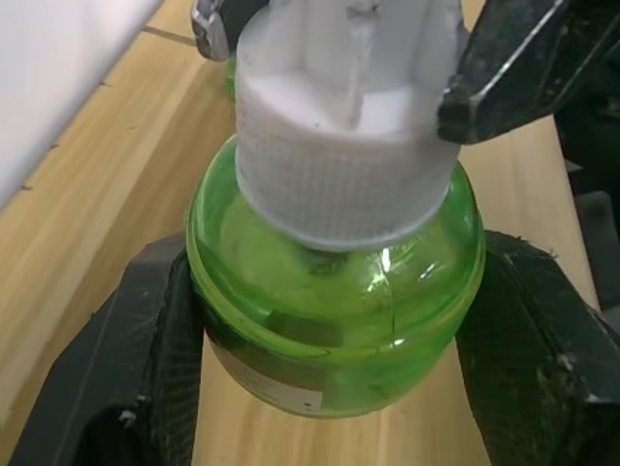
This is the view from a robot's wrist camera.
Question: Estimate depth: the point at (191, 96).
1. 156.1 cm
2. 33.8 cm
3. 72.7 cm
4. 15.7 cm
Answer: 2

Question: Estimate depth: the green liquid bottle near (337, 306).
1. 6.7 cm
2. 3.6 cm
3. 12.5 cm
Answer: 1

Question: What distance separates the point at (249, 154) from the camera?
1. 6.0 cm
2. 3.2 cm
3. 11.4 cm
4. 1.7 cm
Answer: 1

Question: Tell me if the point at (408, 275) is nearer to the camera than 20 cm.
1. No
2. Yes
Answer: 2

Question: Please give distance of the green liquid bottle near (337, 306) from the point at (249, 16).
1. 2.2 cm
2. 3.6 cm
3. 1.4 cm
Answer: 2

Question: Along the viewing direction, how far away is the point at (236, 6)?
1. 6.5 cm
2. 10.4 cm
Answer: 1

Question: Distance of the point at (249, 16) from the lens?
1. 12.6 cm
2. 6.8 cm
Answer: 2

